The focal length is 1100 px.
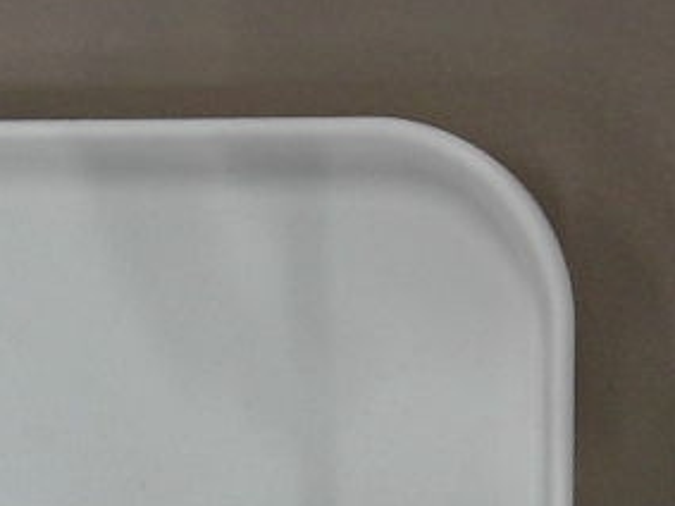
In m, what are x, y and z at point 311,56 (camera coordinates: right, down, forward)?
(-0.005, -0.036, 0.203)

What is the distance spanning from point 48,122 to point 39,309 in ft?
0.132

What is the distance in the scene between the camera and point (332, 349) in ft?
0.693

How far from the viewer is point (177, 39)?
0.701 feet

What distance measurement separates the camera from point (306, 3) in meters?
0.201

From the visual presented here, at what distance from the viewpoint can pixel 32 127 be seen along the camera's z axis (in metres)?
0.227

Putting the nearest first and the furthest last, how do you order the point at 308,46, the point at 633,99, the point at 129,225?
1. the point at 633,99
2. the point at 308,46
3. the point at 129,225

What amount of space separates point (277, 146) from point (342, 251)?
0.074ft

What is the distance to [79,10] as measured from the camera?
22.2 centimetres

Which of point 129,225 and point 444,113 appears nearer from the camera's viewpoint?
point 444,113

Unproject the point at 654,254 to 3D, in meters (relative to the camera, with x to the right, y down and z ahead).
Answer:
(0.054, 0.000, 0.185)

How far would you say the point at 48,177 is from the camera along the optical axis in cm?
23.0

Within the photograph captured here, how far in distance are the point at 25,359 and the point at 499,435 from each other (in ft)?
0.351

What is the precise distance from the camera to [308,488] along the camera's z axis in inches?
8.65

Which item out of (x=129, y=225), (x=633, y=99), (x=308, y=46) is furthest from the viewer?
(x=129, y=225)

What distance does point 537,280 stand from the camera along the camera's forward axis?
0.189 metres

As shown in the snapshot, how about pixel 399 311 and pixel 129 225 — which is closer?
pixel 399 311

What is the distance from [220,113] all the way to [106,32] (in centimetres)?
2.9

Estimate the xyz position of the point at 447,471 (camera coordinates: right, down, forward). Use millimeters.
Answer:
(21, 41, 206)

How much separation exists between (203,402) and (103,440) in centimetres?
2.8

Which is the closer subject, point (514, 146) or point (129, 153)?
point (514, 146)

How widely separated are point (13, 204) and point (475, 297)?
0.335ft

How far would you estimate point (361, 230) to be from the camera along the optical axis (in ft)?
0.667
